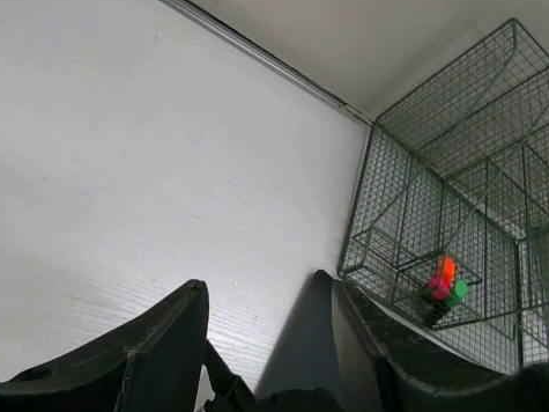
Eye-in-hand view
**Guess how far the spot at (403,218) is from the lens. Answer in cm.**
about 69.1 cm

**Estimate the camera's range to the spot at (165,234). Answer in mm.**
about 464 mm

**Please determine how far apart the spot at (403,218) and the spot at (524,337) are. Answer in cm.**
about 31.6 cm

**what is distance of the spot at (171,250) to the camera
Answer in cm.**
about 45.9 cm

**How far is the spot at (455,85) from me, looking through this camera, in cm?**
about 66.5 cm

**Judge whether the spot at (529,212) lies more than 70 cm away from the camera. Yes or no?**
yes

